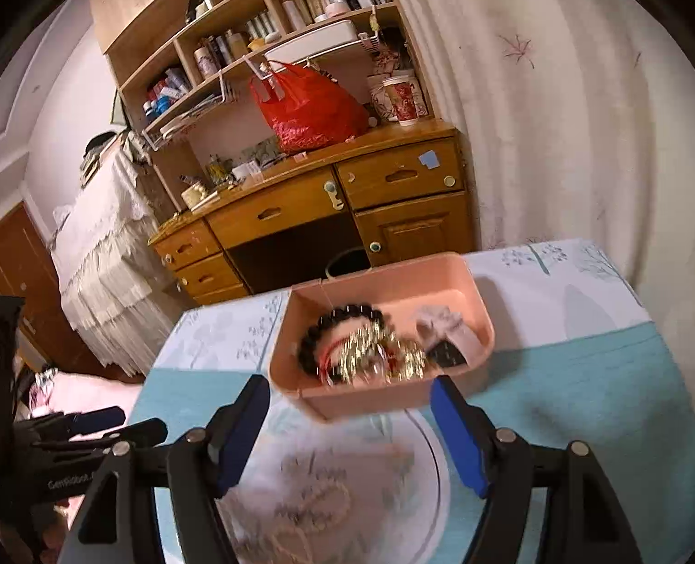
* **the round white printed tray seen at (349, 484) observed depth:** 6.3 inches
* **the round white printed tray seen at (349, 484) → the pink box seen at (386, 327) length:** 5.1 inches
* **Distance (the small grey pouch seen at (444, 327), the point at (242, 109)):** 53.7 inches
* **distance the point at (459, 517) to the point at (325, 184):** 30.6 inches
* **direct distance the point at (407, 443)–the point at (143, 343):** 62.3 inches
